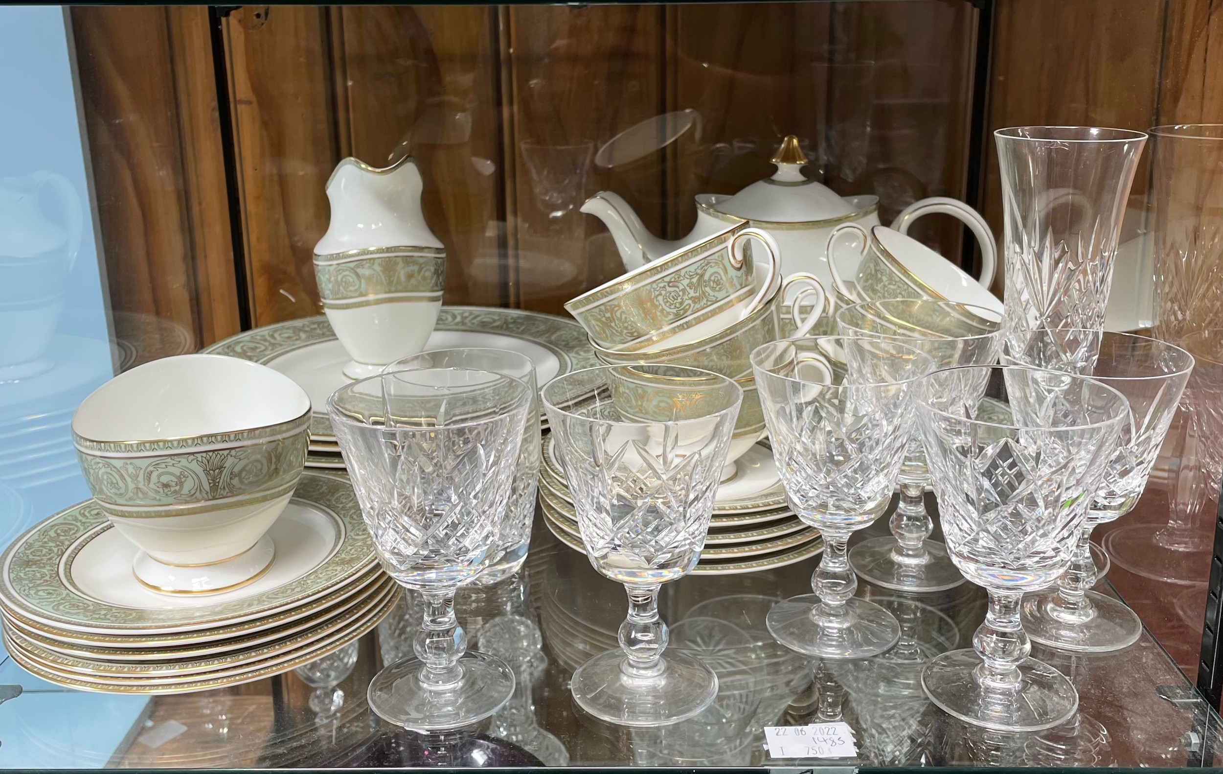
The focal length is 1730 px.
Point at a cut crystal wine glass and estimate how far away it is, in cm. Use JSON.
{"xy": [1013, 521], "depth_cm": 73.7}
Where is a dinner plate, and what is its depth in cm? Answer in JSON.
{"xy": [451, 332], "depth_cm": 106.5}
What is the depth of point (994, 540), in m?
0.74
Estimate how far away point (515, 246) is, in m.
1.09
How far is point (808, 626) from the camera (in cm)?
83.0
